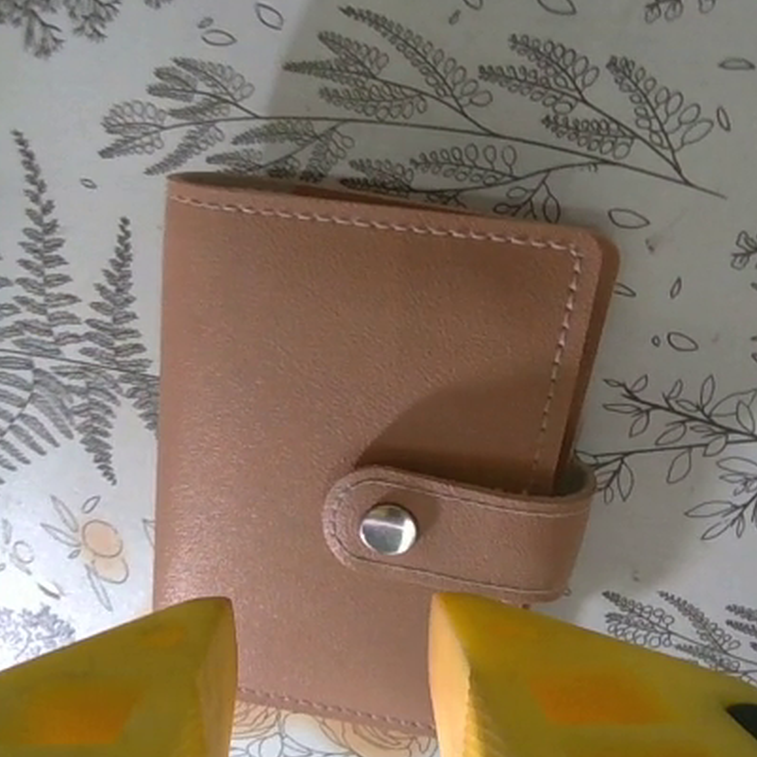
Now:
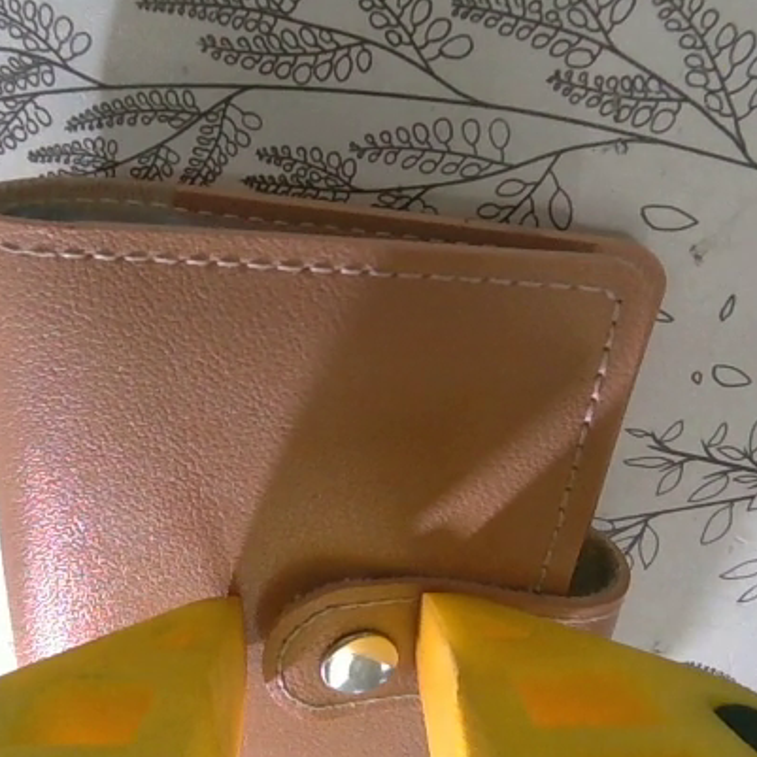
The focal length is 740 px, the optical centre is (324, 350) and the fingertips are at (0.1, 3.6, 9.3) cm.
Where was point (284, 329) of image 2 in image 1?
[356, 265]
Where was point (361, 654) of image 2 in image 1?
[390, 522]
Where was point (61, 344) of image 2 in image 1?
[217, 266]
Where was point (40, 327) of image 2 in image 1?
[207, 254]
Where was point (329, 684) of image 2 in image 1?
[365, 542]
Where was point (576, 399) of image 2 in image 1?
[552, 325]
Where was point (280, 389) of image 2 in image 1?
[351, 306]
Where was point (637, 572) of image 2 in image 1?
[617, 503]
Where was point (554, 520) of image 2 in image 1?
[539, 422]
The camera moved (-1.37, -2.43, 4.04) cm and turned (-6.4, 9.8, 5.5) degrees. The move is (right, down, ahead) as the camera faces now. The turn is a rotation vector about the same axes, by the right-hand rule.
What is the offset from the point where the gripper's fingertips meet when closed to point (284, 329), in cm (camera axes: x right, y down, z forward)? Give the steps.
Match in image 1: (356, 265)
Lens distortion: small
Corrected for the turn = (356, 265) rotated by (6.4, -9.8, -5.5) degrees = (216, 182)
Shift in y = 182 - 329 = -147 px
Pixels from centre = 182 - 350 = -168 px
Depth = (focal length × move down - pixels from centre × move ahead) / shift = (740 × (-2.43) - (-168) × 4.04) / (-147) = (-1798.2 - (-678.72)) / (-147) = -1119.48 / (-147) = 7.6 cm
Right of the camera = (x - centre x) × depth / focal length = (284 - 324) × 7.6 / 740 = -0.4 cm
Down from the camera = (y - centre y) × depth / focal length = (329 - 350) × 7.6 / 740 = -0.2 cm
From the fingertips = (right, down, depth) - fingertips = (-0.4, -0.2, 7.6) - (0.1, 3.6, 9.3) = (-0.5, -3.8, -1.7) cm
Between the fingers? no
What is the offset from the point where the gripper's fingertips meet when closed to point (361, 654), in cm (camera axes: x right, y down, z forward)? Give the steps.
Match in image 1: (390, 522)
Lens distortion: small
Corrected for the turn = (390, 522) rotated by (6.4, -9.8, -5.5) degrees = (275, 435)
Shift in y = 435 - 654 = -219 px
Pixels from centre = 435 - 350 = 85 px
Depth = (focal length × move down - pixels from centre × move ahead) / shift = (740 × (-2.43) - 85 × 4.04) / (-219) = (-1798.2 - 343.4) / (-219) = -2141.6 / (-219) = 9.8 cm
Right of the camera = (x - centre x) × depth / focal length = (361 - 324) × 9.8 / 740 = 0.5 cm
Down from the camera = (y - centre y) × depth / focal length = (654 - 350) × 9.8 / 740 = 4.0 cm
From the fingertips = (right, down, depth) - fingertips = (0.5, 4.0, 9.8) - (0.1, 3.6, 9.3) = (0.4, 0.4, 0.5) cm
Between the fingers? yes
